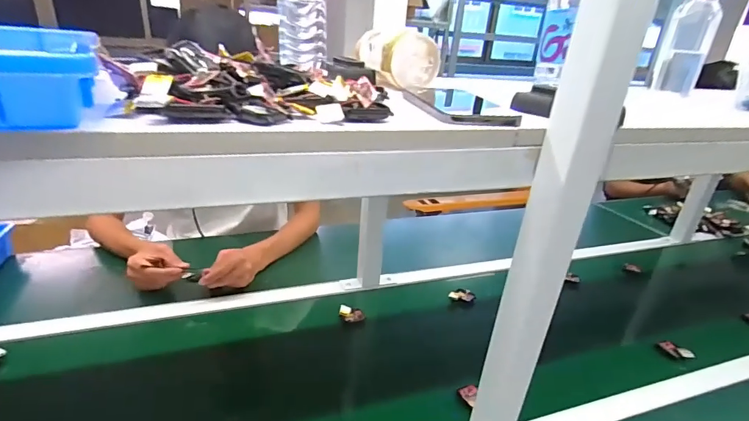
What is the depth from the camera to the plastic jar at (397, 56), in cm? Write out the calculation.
Opposite edges: (355, 56), (440, 56)
True span parallel to the image plane ≈ 11.2 cm
Span in pixels = 440 - 355 = 85 px
Focal length ≈ 430 px
Distance from the camera = focal length * true span / span in pixels = 430 * 11.2 / 85 = 56.7 cm
